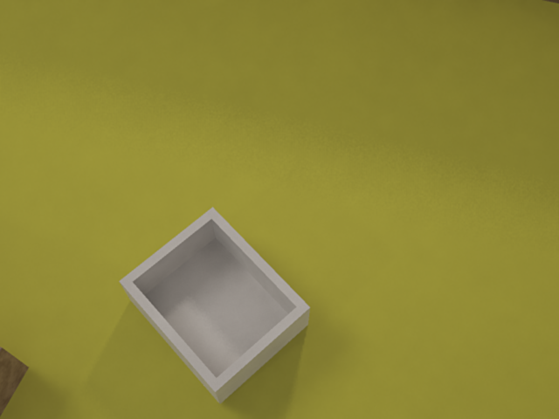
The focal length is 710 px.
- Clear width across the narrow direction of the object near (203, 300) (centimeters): 7.6 cm
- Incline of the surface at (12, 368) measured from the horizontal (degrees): 90°
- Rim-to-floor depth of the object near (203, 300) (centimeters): 3.6 cm
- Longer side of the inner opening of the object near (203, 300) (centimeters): 9.6 cm
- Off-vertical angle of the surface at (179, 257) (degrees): 0°
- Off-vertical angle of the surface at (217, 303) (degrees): 90°
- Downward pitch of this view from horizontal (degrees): 64°
